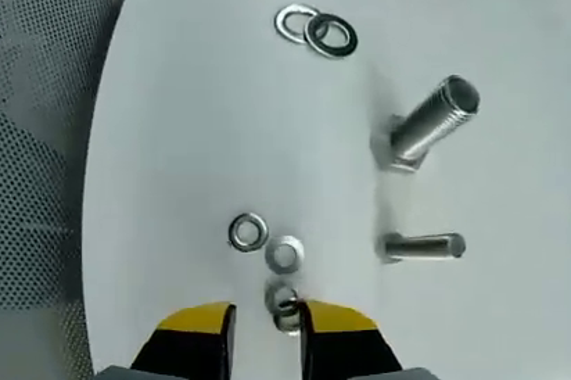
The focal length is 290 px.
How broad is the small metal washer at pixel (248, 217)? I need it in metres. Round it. 0.02 metres.
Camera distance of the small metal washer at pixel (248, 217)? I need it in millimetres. 150 millimetres.
